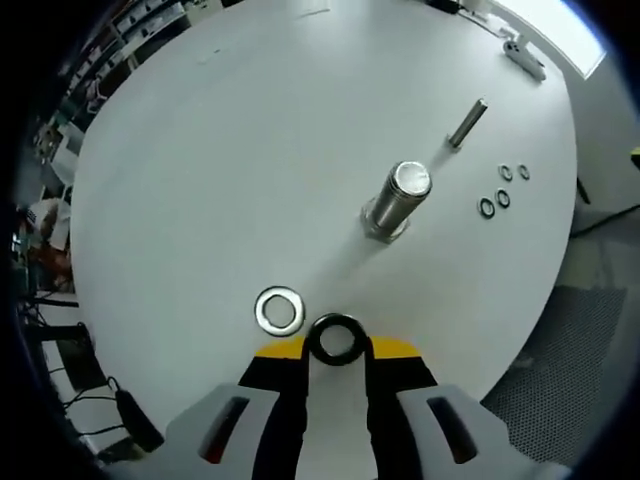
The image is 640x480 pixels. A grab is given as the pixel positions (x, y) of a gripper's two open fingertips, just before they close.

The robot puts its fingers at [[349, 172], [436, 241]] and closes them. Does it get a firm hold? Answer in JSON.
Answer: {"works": true}

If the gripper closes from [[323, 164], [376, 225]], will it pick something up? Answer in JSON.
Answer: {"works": false, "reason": "slips"}

